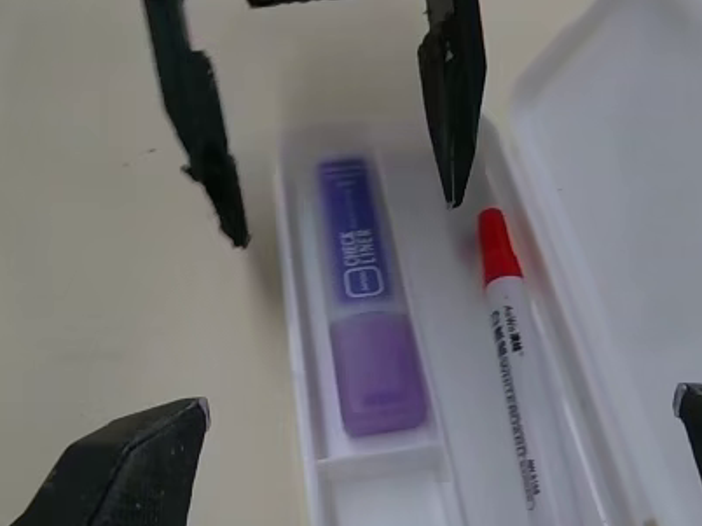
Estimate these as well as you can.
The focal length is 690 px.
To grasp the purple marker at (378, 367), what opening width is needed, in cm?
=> 2.3 centimetres
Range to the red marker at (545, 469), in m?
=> 0.201 metres
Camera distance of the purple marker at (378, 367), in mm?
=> 205 millimetres
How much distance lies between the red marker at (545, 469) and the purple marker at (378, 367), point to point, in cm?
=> 5.7 centimetres
